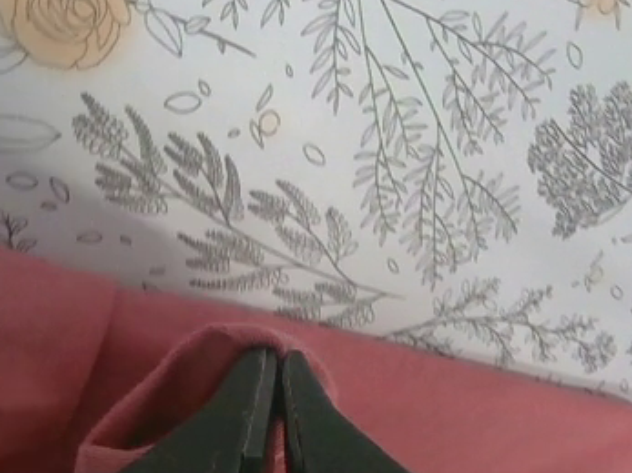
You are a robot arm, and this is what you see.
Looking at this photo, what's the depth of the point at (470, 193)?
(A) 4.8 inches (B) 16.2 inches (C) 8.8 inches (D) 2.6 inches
(C)
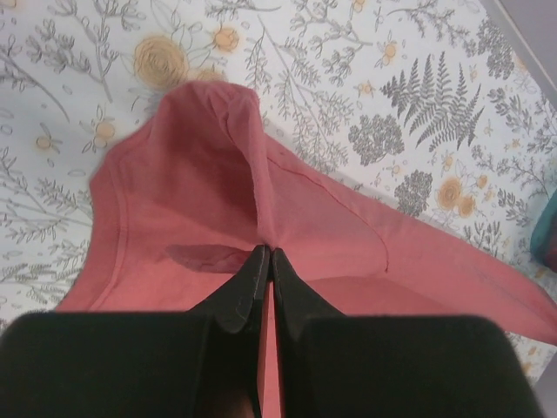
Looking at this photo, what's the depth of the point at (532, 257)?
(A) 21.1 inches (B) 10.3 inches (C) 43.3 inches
(A)
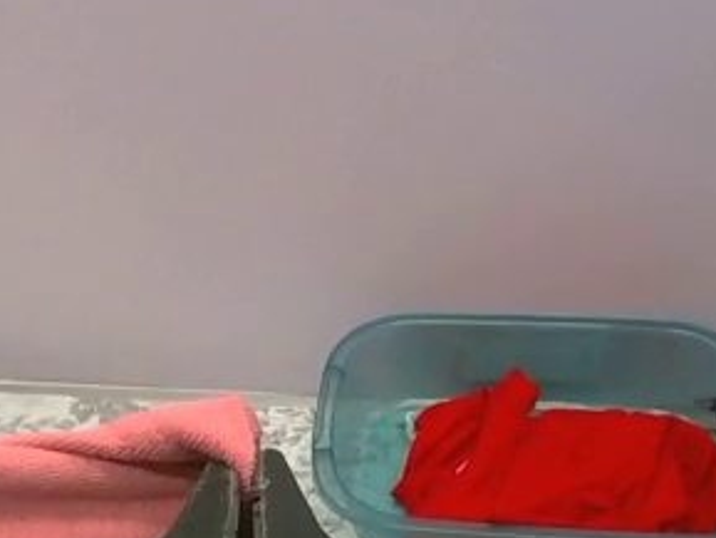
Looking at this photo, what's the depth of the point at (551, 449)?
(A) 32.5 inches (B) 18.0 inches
(A)
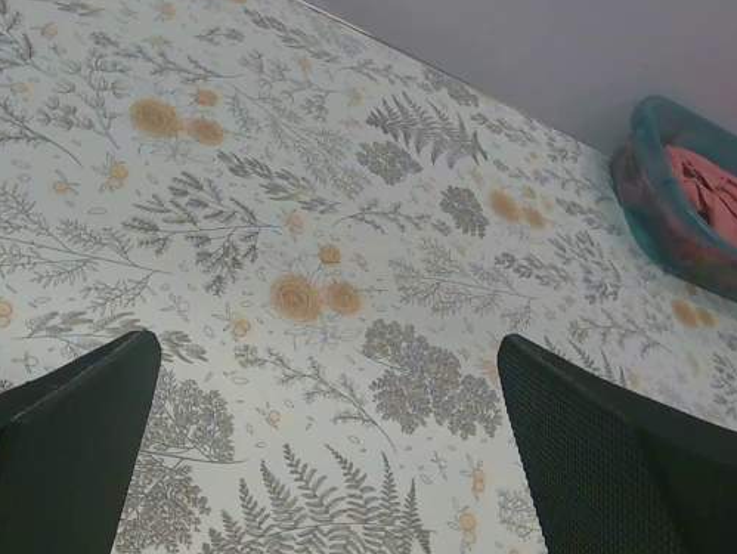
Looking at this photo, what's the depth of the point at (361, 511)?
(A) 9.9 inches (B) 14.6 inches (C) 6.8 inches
(B)
